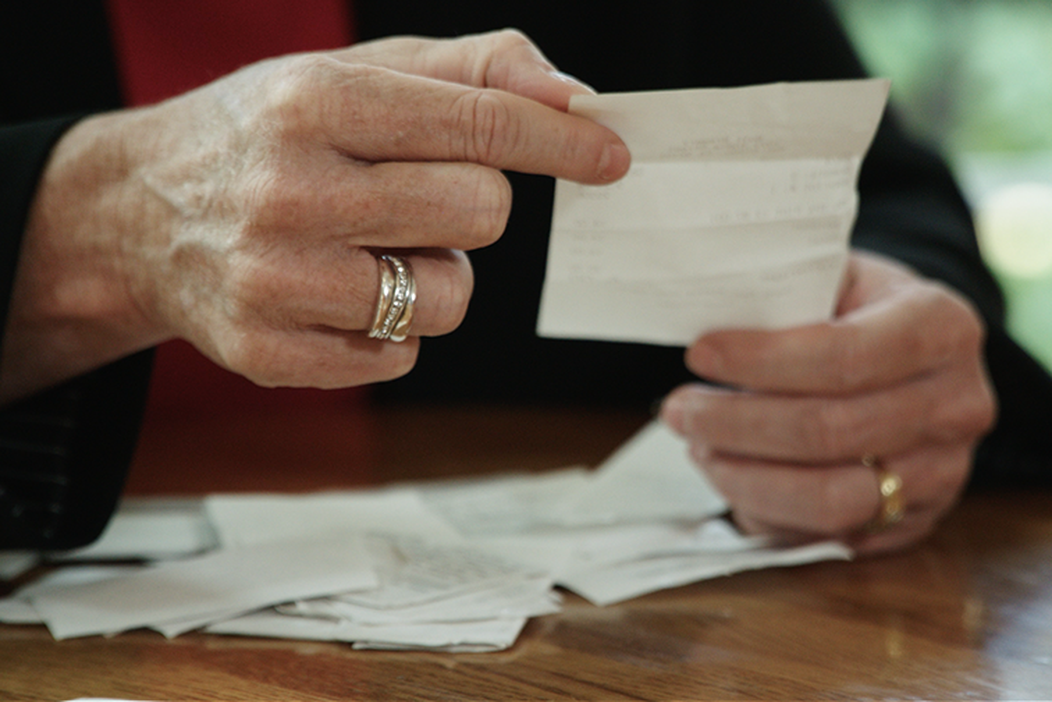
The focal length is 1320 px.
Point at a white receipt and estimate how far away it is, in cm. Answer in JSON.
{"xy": [710, 213], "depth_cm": 34.8}
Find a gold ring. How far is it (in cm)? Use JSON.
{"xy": [394, 300], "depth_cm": 31.0}
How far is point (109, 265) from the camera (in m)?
0.34
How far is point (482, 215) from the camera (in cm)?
30.4
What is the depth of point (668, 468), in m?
0.46
